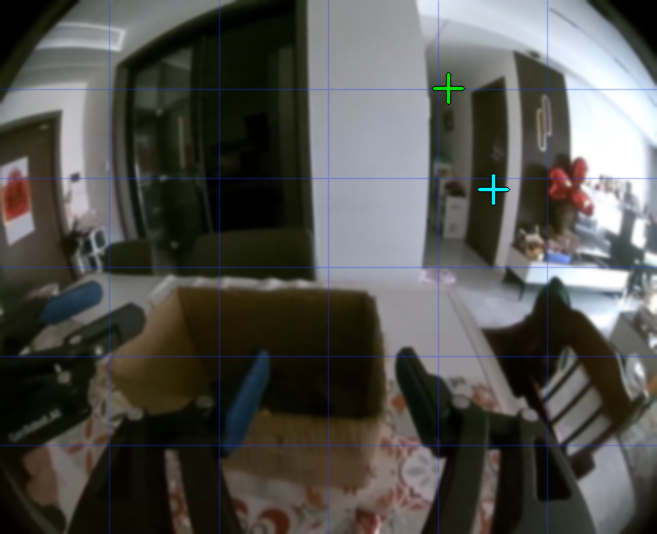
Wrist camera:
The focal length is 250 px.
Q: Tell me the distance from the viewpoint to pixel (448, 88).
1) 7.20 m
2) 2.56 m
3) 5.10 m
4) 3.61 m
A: 2)
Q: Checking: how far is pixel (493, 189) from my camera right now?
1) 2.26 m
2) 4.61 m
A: 1)
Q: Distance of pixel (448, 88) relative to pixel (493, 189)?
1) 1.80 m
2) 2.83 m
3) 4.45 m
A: 1)
